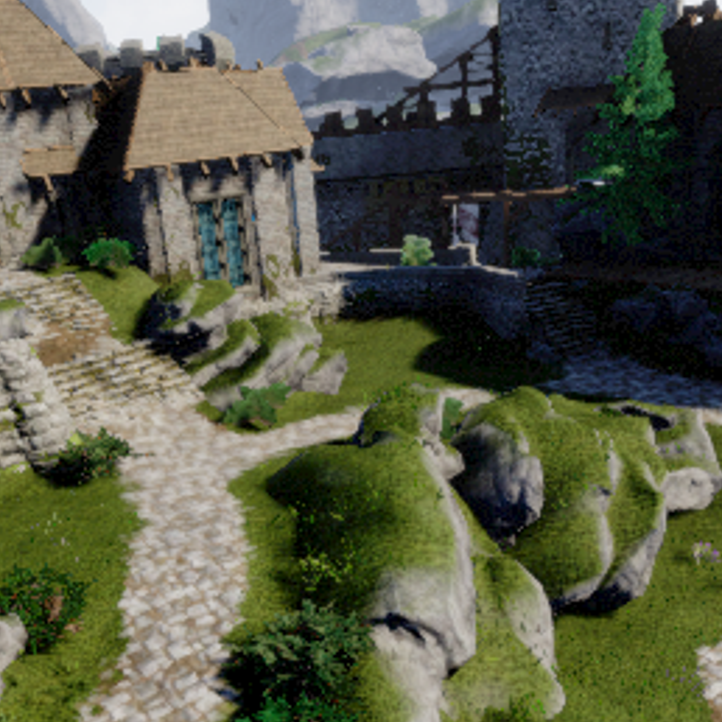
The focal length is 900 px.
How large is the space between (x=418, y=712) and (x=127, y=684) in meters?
4.75

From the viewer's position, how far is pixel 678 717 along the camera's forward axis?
1633 cm

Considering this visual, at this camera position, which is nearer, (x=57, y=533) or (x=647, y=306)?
(x=57, y=533)

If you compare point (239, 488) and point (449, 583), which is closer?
point (449, 583)

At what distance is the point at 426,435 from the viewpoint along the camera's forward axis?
21.6 metres

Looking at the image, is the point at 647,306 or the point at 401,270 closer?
the point at 647,306

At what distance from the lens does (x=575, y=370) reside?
30751 millimetres

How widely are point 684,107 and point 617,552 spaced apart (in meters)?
23.0

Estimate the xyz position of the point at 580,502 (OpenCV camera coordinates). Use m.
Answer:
(5.01, 3.29, 20.88)

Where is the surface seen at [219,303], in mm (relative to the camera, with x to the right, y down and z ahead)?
(-4567, -1798, 28465)

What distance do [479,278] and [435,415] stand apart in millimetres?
14810

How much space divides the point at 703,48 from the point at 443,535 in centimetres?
2842

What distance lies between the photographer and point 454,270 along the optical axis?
121 ft

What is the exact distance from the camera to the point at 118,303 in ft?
98.5

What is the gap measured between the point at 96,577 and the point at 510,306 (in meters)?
21.2

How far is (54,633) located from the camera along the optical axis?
48.9 ft

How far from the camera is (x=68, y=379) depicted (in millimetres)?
25747

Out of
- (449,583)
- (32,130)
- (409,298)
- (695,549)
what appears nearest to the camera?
(449,583)

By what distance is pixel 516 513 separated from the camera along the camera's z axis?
20522 mm

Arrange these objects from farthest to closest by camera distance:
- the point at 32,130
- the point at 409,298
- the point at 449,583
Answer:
1. the point at 409,298
2. the point at 32,130
3. the point at 449,583

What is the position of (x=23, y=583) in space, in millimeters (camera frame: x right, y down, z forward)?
(-6076, 4010, 15591)

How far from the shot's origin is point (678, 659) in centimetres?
1813

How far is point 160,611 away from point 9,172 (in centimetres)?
2112
